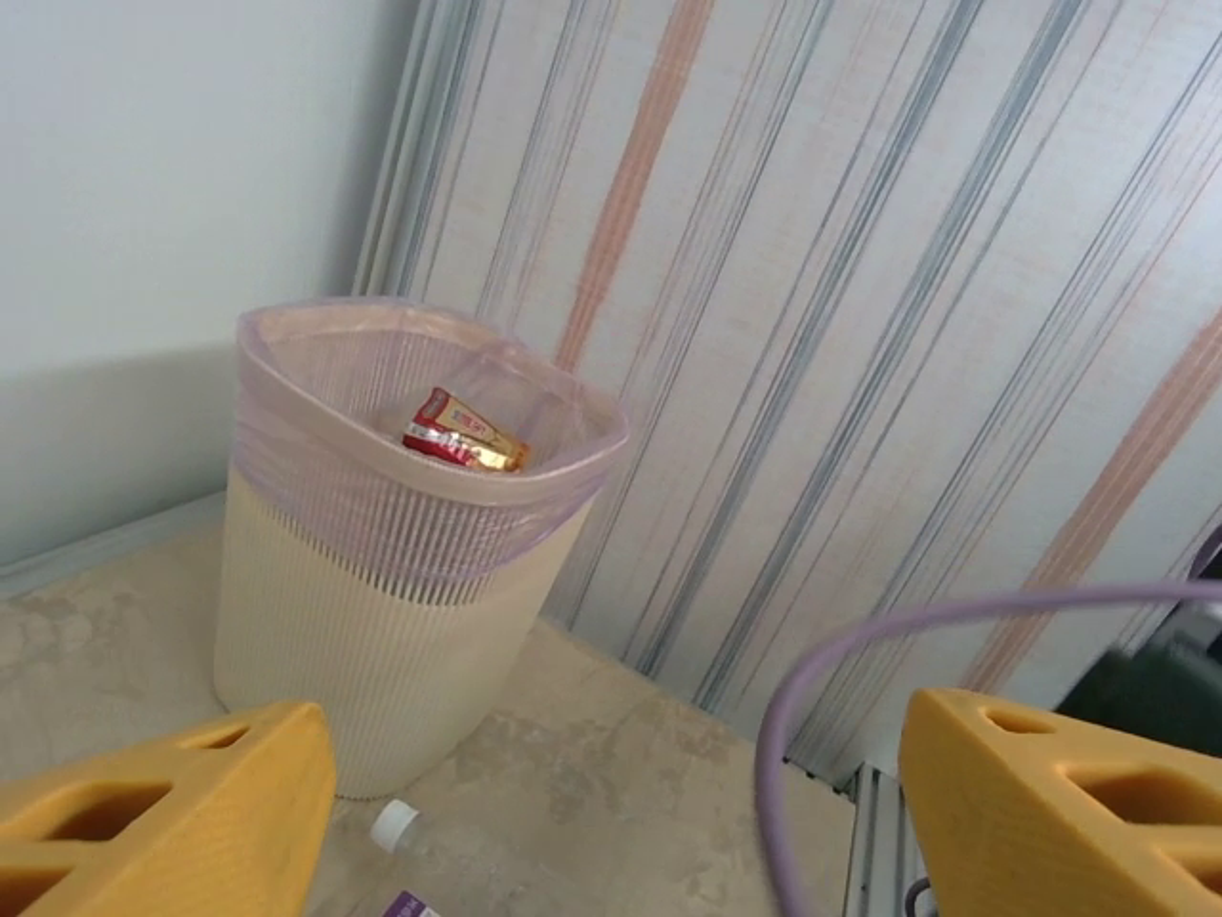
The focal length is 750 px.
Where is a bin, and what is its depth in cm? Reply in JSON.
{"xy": [388, 574], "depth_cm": 45.3}
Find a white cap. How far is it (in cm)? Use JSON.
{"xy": [396, 816], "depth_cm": 50.1}
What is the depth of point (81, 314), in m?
0.65
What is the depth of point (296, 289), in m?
0.87
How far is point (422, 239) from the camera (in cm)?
85.0
